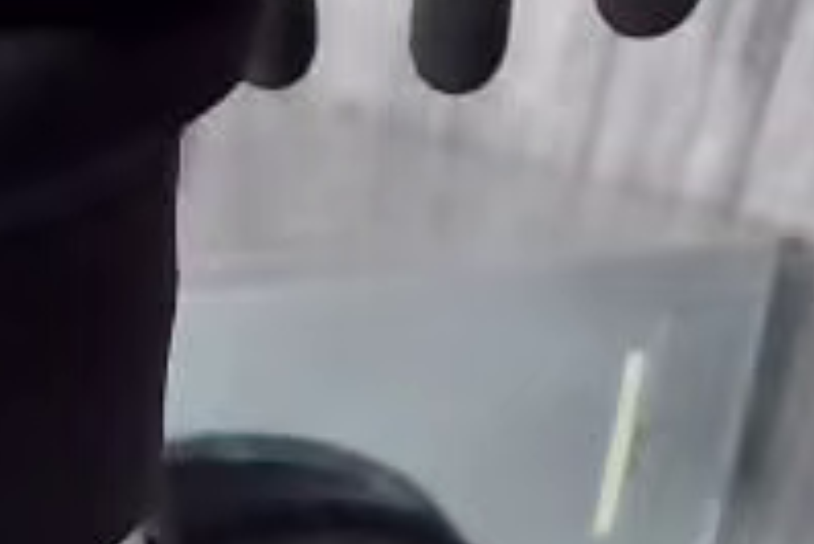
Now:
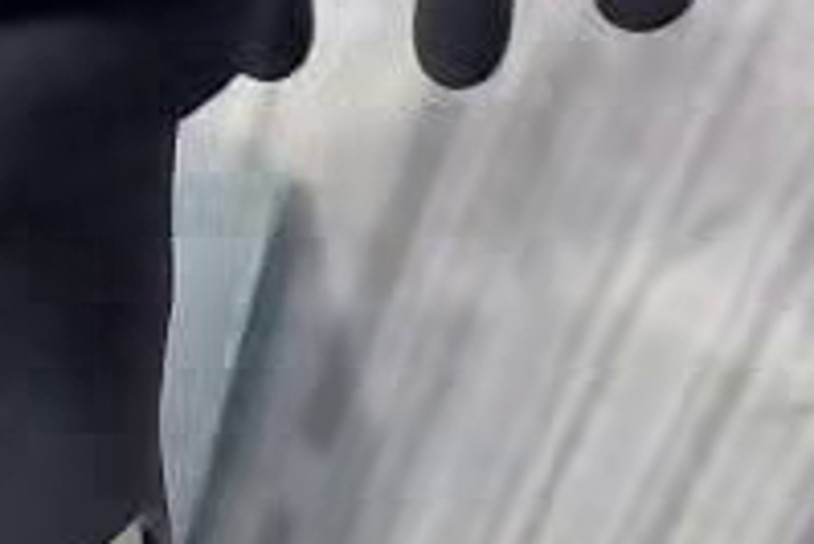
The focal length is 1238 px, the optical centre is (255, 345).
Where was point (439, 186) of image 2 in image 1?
out of view
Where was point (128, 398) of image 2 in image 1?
on the gripper
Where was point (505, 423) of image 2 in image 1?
out of view
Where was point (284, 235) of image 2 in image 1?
[769, 282]
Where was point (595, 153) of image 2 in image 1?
out of view
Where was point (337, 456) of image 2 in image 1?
out of view
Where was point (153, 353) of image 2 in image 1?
on the gripper
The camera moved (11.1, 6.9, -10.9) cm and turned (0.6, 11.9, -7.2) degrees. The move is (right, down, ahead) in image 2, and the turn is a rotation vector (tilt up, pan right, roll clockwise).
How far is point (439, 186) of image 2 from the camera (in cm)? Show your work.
Same point in image 1: out of view, so can't triangulate
Depth by eye ≈ 71.5 cm
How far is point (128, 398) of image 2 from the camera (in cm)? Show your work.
Same point in image 1: it moves with the camera, so can't triangulate
Depth by eye ≈ 6.4 cm
